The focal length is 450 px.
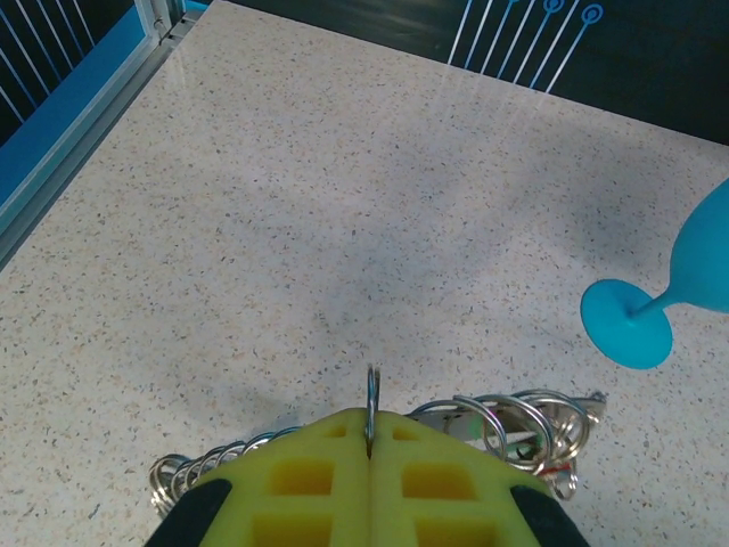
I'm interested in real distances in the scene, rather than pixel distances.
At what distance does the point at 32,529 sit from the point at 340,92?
0.40 metres

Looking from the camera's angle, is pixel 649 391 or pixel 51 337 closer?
pixel 51 337

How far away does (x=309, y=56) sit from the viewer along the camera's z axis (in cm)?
45.2

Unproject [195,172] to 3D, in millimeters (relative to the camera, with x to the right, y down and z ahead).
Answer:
(-138, -82, 361)

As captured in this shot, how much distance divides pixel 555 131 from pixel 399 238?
0.22m

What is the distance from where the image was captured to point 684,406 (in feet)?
1.05

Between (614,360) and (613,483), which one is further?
(614,360)

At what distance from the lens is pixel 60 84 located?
0.40 m

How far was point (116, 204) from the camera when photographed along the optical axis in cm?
33.6

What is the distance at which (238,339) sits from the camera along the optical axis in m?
0.30

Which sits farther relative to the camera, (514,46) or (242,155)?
(514,46)

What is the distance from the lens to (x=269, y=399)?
0.927ft

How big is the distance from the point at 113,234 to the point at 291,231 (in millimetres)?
129

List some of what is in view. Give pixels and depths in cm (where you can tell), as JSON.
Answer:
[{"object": "keyring", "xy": [370, 393]}, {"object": "blue goblet", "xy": [638, 325], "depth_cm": 34.3}, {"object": "counter", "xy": [343, 205], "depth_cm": 36.5}]

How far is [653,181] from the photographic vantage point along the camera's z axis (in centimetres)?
43.1

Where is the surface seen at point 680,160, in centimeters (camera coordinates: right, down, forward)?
(32.7, -11.7, 45.4)

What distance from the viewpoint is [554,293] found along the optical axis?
0.35 metres

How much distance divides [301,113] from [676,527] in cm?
42.2
